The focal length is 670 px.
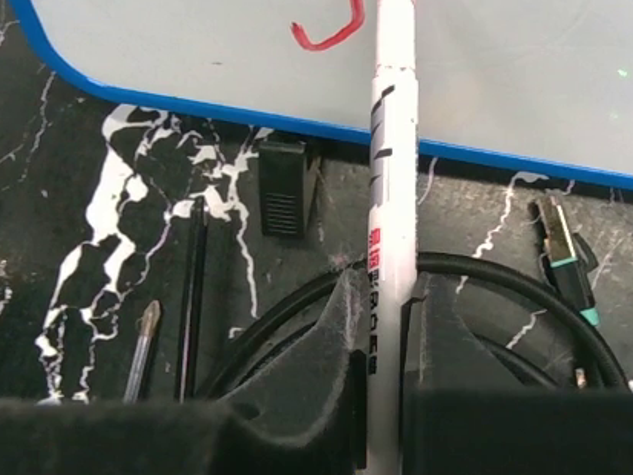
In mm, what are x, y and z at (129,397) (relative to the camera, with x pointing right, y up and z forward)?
(-58, -50, 225)

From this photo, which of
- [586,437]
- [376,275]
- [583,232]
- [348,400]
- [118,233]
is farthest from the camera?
[118,233]

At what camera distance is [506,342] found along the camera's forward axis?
0.694 feet

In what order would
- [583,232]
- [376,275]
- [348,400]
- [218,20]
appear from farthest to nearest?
[583,232]
[218,20]
[376,275]
[348,400]

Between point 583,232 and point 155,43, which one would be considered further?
point 583,232

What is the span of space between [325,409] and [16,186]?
0.651ft

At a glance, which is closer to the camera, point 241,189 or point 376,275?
point 376,275

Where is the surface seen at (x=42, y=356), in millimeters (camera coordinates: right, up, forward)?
(-88, -39, 238)

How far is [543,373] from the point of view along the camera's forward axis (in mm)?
193

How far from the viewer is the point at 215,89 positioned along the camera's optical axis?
0.189m

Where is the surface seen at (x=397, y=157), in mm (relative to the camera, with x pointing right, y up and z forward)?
(17, 16, 134)

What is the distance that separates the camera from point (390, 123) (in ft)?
0.442

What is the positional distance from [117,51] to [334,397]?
0.137 m

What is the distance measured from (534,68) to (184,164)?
124mm

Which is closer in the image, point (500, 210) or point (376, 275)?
point (376, 275)

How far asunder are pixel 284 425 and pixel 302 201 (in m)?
0.133

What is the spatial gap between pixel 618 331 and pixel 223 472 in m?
0.195

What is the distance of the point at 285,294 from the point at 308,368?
13.4 cm

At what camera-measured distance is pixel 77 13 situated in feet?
0.585

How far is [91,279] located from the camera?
236mm

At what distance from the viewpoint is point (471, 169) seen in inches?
8.51

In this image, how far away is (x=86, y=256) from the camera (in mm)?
237

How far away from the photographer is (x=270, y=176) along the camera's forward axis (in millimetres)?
195
